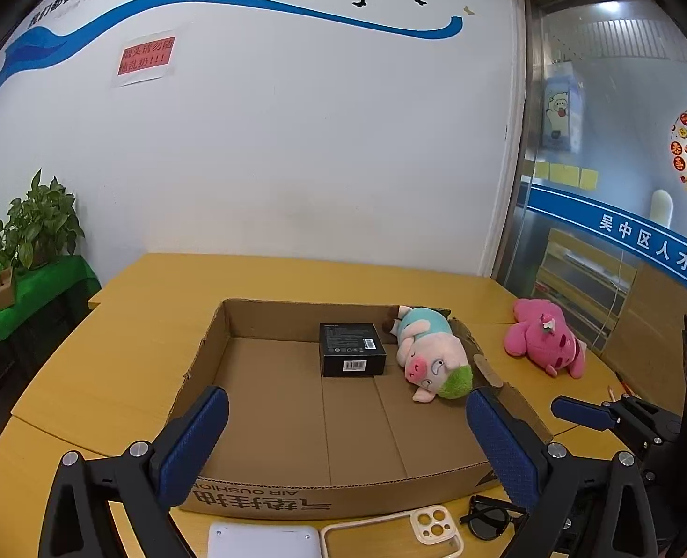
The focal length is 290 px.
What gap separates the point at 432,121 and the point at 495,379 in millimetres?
872

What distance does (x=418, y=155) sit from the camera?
916 millimetres

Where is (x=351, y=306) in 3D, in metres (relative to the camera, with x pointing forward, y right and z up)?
(0.520, 0.014, -0.050)

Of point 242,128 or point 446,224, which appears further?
point 446,224

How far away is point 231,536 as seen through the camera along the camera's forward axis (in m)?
0.17

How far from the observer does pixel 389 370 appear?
46.8 centimetres

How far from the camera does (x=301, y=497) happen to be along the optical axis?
191mm

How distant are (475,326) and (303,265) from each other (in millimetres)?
554

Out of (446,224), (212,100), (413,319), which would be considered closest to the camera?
(413,319)

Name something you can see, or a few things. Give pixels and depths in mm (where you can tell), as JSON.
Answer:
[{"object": "shallow cardboard box", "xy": [305, 493], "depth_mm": 189}, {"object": "pink plush", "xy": [544, 341], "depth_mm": 508}, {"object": "clear phone case", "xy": [394, 542]}, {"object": "pig plush", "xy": [429, 355], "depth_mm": 401}, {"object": "black carton", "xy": [352, 350], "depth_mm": 440}]

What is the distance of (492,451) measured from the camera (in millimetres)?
76

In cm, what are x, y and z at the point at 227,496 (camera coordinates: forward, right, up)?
(18.2, -10.3, -18.6)

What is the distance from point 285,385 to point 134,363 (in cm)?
27.2

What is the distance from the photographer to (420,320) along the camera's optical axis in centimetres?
46.2

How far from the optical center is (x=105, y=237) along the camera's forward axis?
0.81 meters

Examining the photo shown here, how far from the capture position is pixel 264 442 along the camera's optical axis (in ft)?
0.99

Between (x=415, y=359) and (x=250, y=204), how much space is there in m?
0.73
